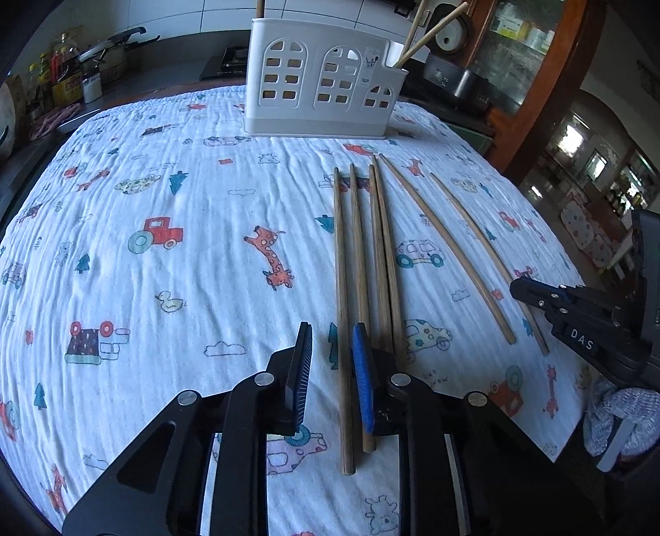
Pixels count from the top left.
is the camera less than 6 cm away from the cloth at pixel (165, 289)
Reply YES or NO.
Answer: NO
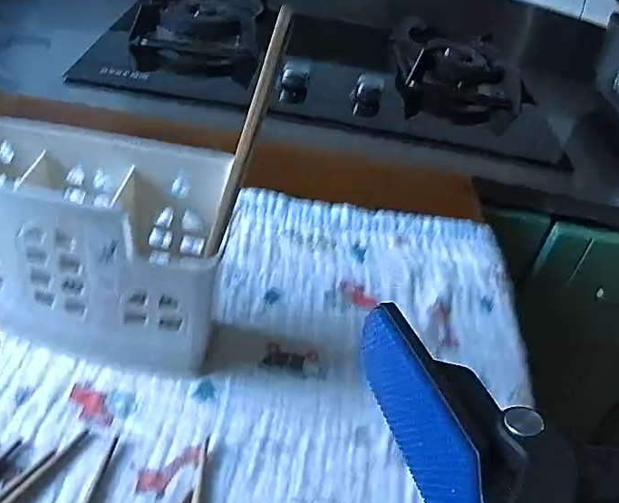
is the camera less than 200 cm away from the spot at (360, 29)
Reply YES or NO.
Answer: YES
